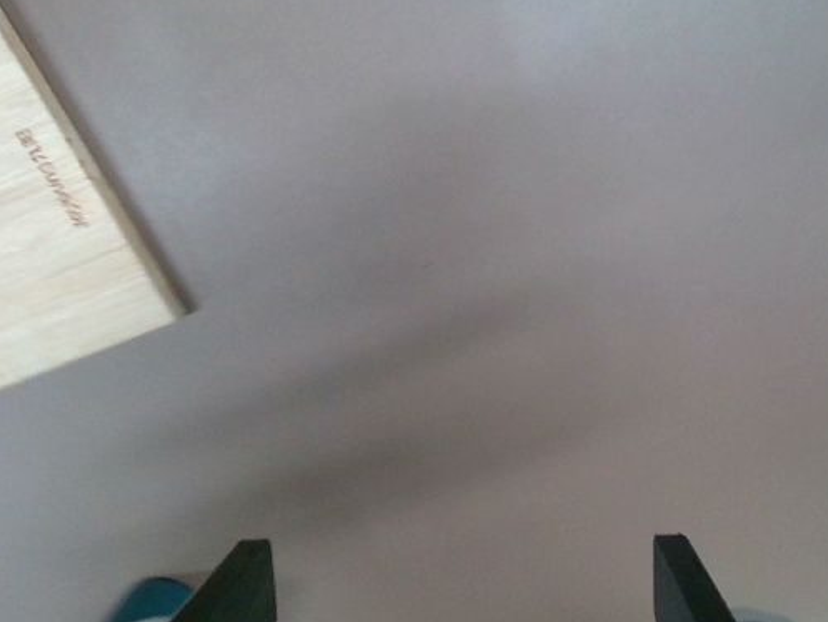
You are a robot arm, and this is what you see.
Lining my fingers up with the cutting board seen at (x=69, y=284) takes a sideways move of 0.305 meters left.
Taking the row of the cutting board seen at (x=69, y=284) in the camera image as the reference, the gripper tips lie below it.
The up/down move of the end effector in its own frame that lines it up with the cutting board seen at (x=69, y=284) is 0.042 meters up.
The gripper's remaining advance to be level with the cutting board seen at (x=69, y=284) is 0.309 meters.
